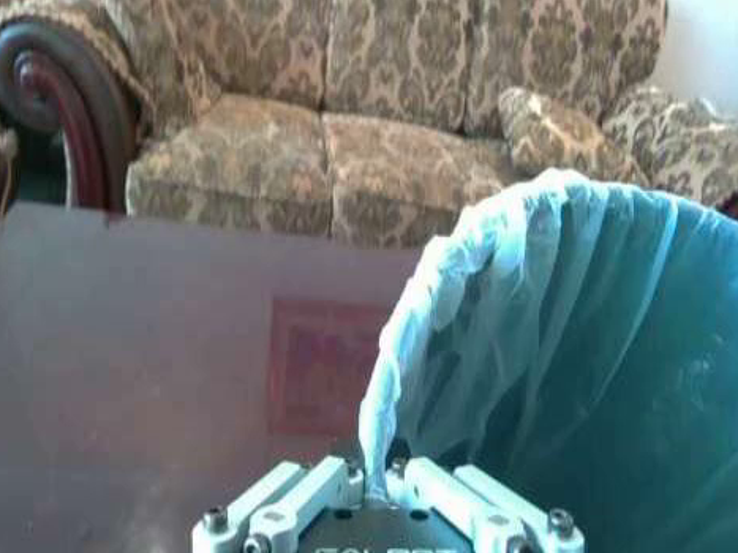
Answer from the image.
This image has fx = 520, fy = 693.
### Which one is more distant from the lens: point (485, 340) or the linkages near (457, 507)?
point (485, 340)

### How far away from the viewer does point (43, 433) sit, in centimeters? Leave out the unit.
51.6

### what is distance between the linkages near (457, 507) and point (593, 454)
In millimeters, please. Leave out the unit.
191

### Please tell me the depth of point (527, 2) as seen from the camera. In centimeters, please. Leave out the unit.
187.9

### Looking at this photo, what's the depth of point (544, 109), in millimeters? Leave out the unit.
1746

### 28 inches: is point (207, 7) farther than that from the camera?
Yes.

